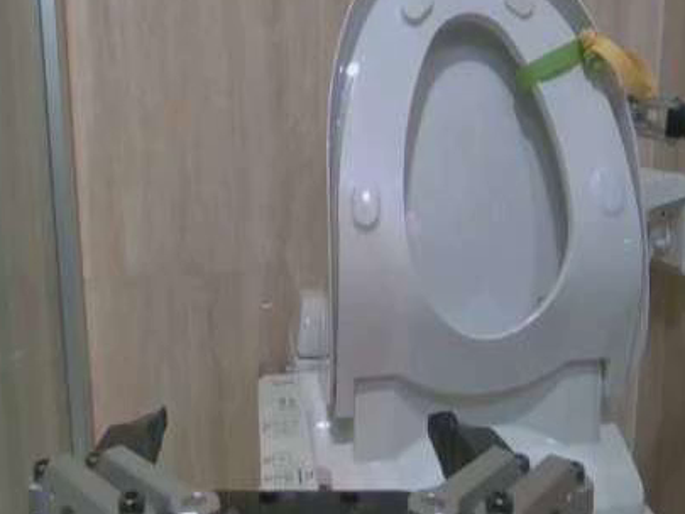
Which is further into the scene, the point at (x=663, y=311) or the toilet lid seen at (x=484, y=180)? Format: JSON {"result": "point at (x=663, y=311)"}
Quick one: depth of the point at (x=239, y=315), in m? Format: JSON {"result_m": 0.969}
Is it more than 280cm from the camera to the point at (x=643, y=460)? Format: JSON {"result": false}
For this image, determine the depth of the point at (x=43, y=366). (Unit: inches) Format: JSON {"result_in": 33.1}
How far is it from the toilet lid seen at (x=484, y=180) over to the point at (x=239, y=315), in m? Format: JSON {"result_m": 0.463}
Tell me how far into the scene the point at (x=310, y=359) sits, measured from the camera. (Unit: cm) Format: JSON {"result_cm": 79.5}
